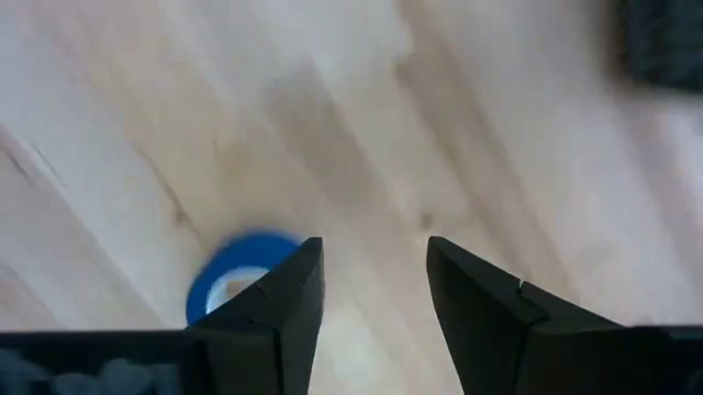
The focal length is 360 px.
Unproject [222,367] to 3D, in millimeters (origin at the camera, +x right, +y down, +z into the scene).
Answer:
(-14, 19, 39)

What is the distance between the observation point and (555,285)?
189 mm

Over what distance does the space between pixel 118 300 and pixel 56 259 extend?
0.117 ft

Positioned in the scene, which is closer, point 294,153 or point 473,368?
point 473,368

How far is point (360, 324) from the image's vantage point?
191 millimetres

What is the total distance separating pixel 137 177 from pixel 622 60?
0.231 meters

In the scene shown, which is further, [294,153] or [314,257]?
[294,153]

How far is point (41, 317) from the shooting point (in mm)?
186

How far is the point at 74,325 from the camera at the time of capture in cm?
18.7

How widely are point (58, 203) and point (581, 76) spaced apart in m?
0.257

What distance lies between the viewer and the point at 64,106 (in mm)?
163

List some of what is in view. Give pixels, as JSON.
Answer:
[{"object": "blue ring-shaped tape roll", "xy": [230, 279]}]

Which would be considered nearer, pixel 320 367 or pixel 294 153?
pixel 294 153

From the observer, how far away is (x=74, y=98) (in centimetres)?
16.2

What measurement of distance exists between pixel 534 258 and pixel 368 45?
135 millimetres

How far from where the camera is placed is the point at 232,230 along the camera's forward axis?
6.99 inches

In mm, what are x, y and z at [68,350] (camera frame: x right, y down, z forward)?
(-28, 15, 35)

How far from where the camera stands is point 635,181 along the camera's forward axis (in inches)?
6.98
